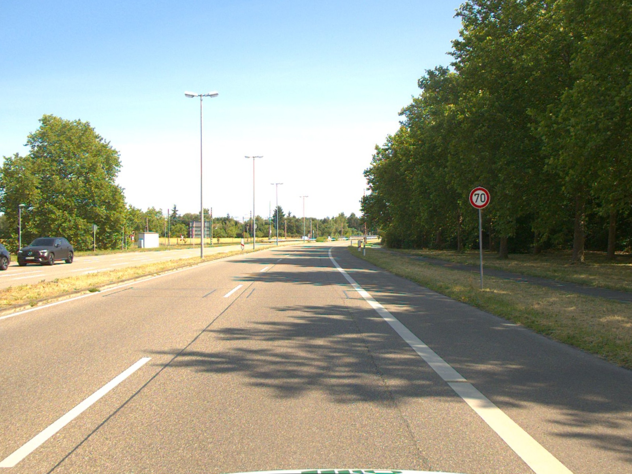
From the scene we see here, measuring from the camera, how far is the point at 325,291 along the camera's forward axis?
59.5ft

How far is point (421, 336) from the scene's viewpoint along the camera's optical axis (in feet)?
33.5

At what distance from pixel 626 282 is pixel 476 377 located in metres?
18.6

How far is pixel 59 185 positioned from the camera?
7563 centimetres

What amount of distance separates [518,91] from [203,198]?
20.0 m

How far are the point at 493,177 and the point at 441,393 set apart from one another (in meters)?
26.7

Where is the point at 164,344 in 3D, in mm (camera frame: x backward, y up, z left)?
(-9222, -1478, 2195)

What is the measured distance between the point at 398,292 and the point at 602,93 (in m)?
11.4

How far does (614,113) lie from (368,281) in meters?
10.1

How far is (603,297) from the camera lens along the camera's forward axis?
696 inches

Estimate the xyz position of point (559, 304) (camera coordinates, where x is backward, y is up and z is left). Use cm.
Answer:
(-1480, -149, -564)

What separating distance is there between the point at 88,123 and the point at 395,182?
40501 millimetres

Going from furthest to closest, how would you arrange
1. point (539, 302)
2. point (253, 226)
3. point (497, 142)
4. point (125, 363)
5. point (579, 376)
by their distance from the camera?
1. point (253, 226)
2. point (497, 142)
3. point (539, 302)
4. point (125, 363)
5. point (579, 376)

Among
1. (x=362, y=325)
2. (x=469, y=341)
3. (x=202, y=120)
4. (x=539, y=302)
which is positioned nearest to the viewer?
(x=469, y=341)

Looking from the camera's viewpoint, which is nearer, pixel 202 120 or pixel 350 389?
pixel 350 389

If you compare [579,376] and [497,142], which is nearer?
[579,376]

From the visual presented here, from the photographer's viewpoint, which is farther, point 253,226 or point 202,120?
point 253,226

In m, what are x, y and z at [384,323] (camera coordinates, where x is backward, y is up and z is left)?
(-11.62, -1.49, -1.24)

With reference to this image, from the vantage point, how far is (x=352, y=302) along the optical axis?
596 inches

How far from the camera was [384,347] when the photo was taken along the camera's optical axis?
8.94 meters

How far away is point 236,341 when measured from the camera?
9.52 m

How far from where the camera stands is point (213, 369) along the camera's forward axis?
7.50m

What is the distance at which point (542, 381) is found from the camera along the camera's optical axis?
274 inches
